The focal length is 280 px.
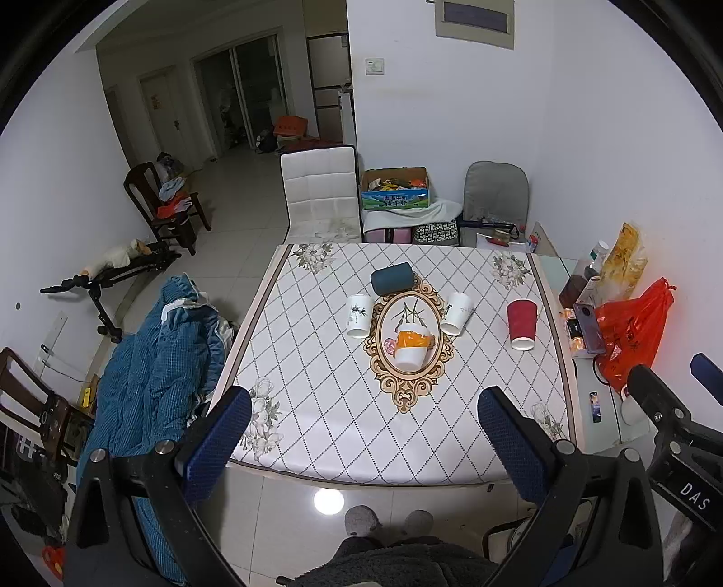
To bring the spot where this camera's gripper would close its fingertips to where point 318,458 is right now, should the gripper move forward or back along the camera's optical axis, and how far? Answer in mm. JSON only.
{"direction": "forward", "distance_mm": 369}

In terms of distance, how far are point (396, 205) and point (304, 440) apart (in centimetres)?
117.8

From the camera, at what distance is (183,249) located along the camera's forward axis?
227.4 centimetres

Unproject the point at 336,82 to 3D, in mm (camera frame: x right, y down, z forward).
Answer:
(-379, -3195, 2988)

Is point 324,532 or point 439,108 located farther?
point 439,108

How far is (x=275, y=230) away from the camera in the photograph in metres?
2.316

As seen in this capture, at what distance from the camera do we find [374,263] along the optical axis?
2.793 ft

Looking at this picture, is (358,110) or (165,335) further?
(358,110)

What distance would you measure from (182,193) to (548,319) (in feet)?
8.927

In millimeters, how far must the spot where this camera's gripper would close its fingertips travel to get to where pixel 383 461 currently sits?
456

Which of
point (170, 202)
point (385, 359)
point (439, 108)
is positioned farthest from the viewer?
point (170, 202)

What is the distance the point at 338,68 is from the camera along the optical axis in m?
2.816

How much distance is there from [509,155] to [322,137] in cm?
333.9

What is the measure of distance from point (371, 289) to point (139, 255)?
207.4cm

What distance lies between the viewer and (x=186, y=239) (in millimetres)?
2135

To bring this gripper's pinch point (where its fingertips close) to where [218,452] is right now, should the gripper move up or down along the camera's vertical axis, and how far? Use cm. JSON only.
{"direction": "down", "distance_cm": 1.8}

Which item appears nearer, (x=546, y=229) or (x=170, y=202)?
(x=546, y=229)

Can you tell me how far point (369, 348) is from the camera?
66.3 cm

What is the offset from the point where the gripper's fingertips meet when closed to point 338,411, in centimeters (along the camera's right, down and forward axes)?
(-5.2, 19.3, 43.6)

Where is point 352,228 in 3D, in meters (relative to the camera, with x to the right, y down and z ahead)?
(-0.059, -0.424, 1.474)

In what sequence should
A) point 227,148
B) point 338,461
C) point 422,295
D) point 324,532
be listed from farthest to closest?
1. point 227,148
2. point 324,532
3. point 422,295
4. point 338,461

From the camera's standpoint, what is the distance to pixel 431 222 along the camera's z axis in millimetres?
1349

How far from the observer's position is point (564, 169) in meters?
0.911

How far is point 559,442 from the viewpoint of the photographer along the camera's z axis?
0.068 meters

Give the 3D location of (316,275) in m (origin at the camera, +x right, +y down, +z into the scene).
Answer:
(-0.141, -0.093, 0.833)

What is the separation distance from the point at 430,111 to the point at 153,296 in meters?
2.412

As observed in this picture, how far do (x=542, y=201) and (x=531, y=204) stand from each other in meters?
0.143
